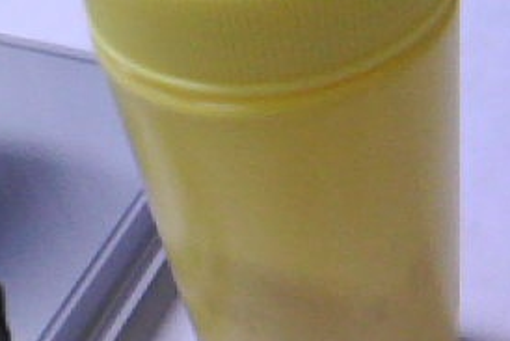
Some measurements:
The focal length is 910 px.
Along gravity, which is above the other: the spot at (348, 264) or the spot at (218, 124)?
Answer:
the spot at (218, 124)
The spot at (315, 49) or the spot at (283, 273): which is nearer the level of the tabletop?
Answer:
the spot at (283, 273)
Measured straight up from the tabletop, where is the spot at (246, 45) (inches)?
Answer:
~6 inches
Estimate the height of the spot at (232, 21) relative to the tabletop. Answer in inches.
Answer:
~6 inches
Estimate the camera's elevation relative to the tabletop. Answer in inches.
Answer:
~9 inches
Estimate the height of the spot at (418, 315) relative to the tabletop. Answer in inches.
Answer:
~3 inches
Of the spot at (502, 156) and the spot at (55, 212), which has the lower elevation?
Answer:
the spot at (502, 156)
